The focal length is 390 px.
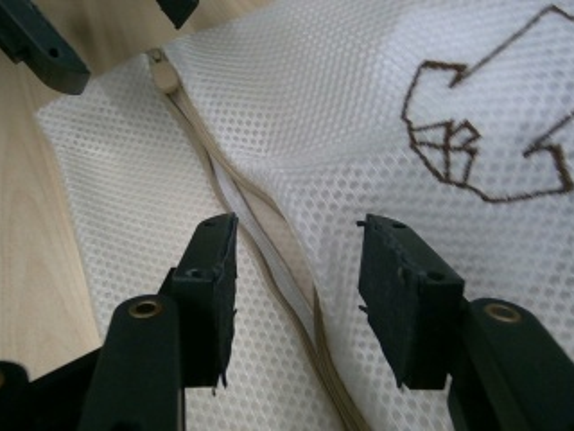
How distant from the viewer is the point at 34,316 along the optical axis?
0.521 ft

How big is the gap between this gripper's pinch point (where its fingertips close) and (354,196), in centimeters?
2.6

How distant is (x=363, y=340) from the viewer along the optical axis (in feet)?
0.399

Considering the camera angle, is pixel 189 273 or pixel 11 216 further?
pixel 11 216

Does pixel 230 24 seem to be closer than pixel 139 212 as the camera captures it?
No

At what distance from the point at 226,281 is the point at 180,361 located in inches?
1.09

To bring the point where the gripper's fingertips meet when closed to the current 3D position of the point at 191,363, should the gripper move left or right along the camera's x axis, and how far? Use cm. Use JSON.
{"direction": "left", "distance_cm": 1.9}

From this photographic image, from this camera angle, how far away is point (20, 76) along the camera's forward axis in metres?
0.227

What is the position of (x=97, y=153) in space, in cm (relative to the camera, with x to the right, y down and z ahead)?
(-9.9, -3.2, 19.7)

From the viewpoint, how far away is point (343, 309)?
129mm

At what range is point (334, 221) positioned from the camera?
4.77 inches

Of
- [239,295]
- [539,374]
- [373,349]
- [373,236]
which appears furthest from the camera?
[239,295]

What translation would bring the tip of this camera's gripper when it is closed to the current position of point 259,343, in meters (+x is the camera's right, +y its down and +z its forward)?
(-0.012, 0.043, 0.038)

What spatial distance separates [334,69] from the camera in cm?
19.0

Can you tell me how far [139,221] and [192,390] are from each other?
7.9 cm

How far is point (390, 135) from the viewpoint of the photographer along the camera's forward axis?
0.163 meters

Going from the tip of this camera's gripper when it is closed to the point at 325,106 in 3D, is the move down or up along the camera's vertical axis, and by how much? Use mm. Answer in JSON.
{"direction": "up", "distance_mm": 57}

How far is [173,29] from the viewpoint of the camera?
24.0 cm

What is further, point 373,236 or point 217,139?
point 217,139

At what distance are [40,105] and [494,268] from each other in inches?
9.44

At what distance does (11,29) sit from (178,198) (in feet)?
0.295

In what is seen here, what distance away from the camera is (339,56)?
19.1 cm

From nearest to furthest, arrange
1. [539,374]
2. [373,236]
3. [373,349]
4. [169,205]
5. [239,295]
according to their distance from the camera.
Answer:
[539,374] → [373,236] → [373,349] → [239,295] → [169,205]

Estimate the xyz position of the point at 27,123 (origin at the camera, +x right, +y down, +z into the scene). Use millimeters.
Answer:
(-147, -52, 210)

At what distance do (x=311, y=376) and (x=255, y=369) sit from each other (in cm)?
2.1

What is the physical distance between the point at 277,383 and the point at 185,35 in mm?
206

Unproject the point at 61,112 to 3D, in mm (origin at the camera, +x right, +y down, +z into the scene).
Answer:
(-125, -57, 207)
